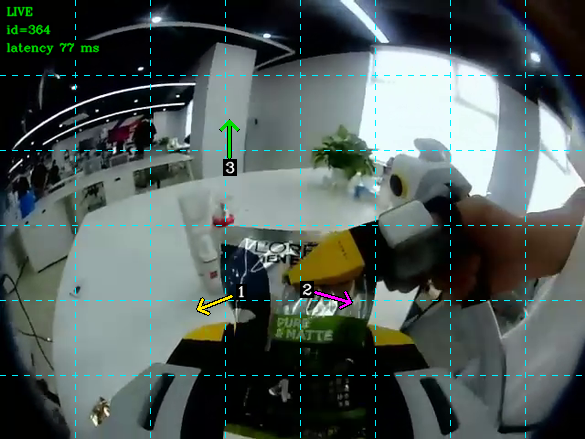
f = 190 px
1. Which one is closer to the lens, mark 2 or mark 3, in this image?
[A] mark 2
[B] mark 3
[A]
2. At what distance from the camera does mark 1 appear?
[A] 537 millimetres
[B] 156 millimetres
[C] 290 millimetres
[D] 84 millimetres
[C]
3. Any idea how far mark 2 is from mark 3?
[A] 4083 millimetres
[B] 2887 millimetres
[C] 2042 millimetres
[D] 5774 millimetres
[B]
